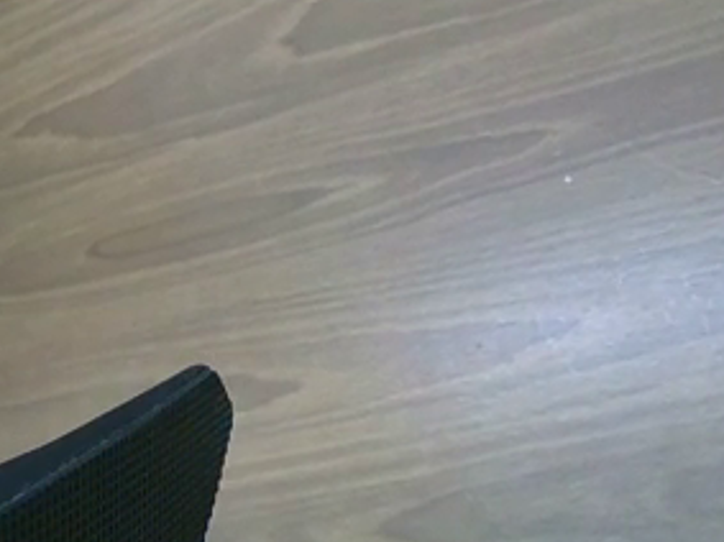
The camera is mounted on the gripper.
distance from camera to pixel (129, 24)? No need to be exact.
around 21 inches
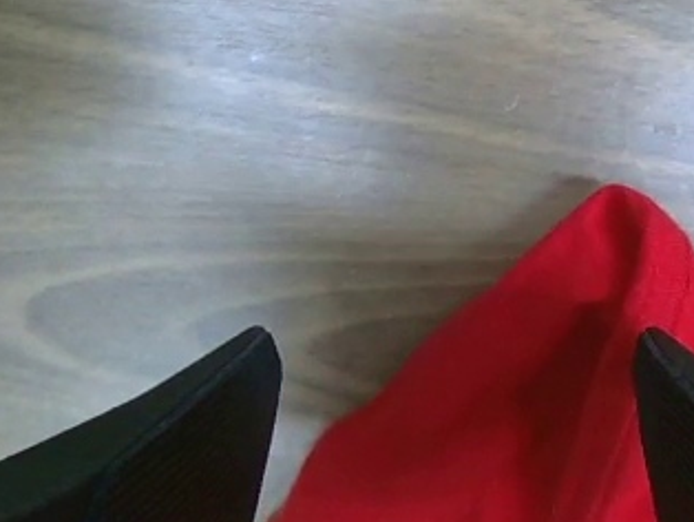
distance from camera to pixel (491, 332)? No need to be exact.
around 7 inches
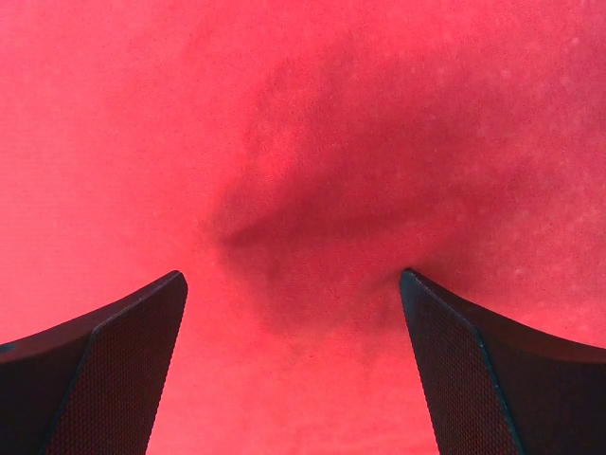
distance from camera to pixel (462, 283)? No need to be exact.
around 6 inches
